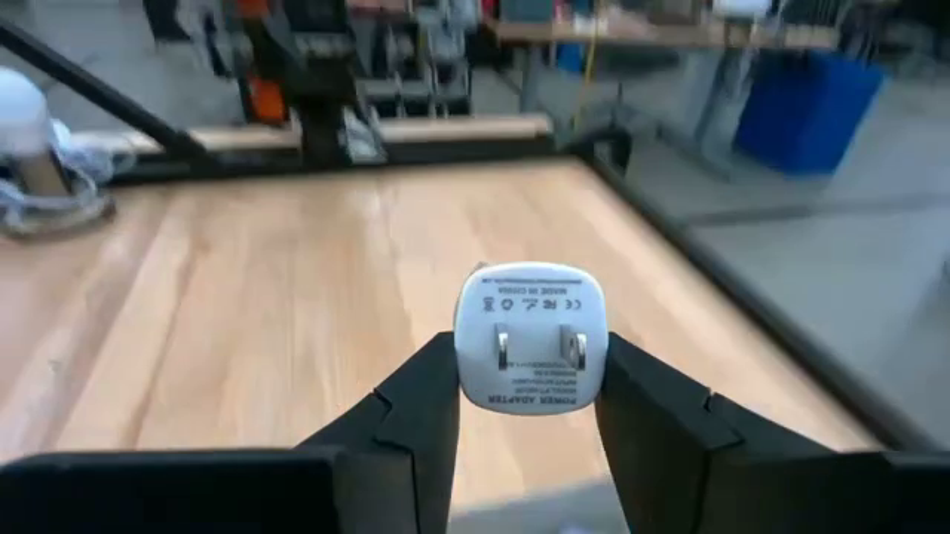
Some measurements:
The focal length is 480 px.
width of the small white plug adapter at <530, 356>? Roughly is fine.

3 centimeters, roughly.

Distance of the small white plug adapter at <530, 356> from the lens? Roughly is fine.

Roughly 9 centimeters.

